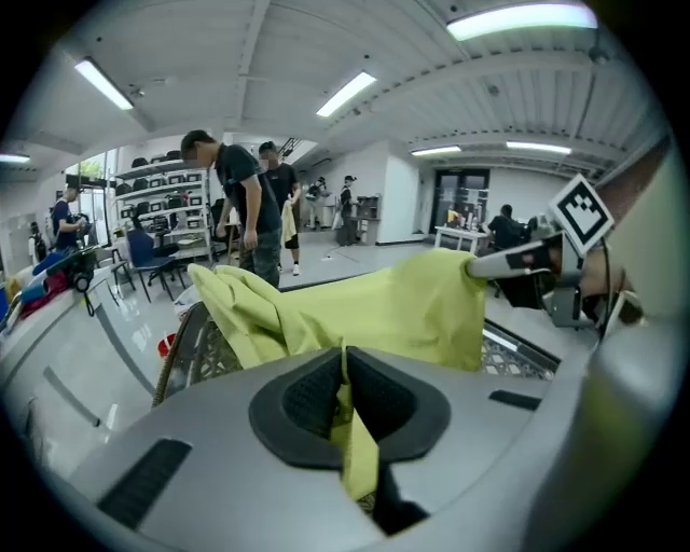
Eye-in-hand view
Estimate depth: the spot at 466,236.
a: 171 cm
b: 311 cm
a

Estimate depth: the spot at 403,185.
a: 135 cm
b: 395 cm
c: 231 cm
b

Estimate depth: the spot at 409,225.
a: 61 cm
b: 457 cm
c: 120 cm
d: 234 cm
b

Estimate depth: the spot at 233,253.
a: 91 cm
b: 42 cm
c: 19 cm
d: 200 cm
d

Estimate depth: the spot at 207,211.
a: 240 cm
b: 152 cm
a

